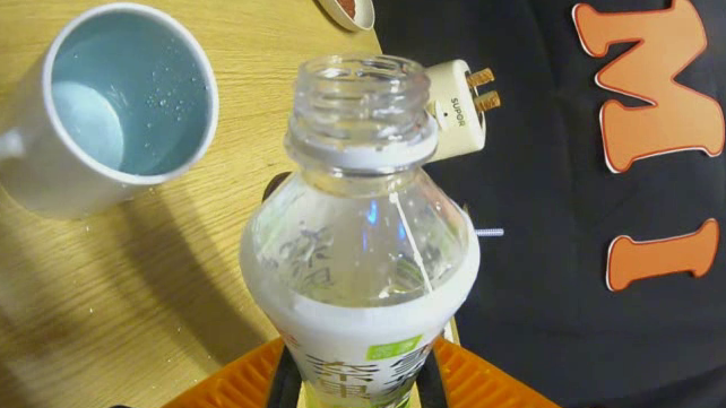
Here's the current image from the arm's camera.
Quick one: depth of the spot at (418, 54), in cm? 64.5
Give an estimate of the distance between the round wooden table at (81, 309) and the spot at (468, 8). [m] 0.732
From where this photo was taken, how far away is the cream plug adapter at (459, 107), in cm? 39.7
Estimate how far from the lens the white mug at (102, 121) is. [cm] 16.2
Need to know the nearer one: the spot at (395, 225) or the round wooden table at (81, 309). spot at (395, 225)
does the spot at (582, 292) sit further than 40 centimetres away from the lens yes
